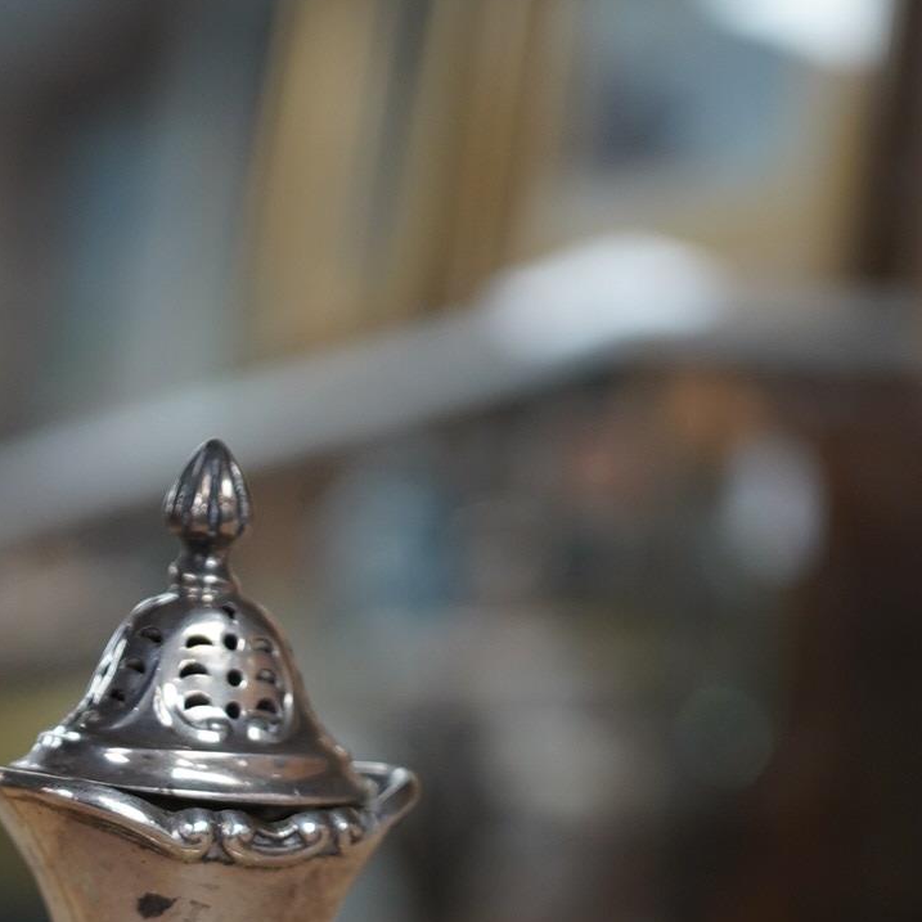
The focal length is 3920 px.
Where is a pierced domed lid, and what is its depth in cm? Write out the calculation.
Position in the image: (199, 682)
Opposite edges: (199, 449), (202, 800)
Apparent span = √((202 − 199)² + (800 − 449)²) = 351 px
True span ≈ 2.9 cm
Distance from the camera = focal length × true span ÷ apparent span = 3920 × 2.9 ÷ 351 = 32.4 cm
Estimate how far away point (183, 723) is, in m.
0.316
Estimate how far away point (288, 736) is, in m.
0.319
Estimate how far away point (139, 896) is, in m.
0.319
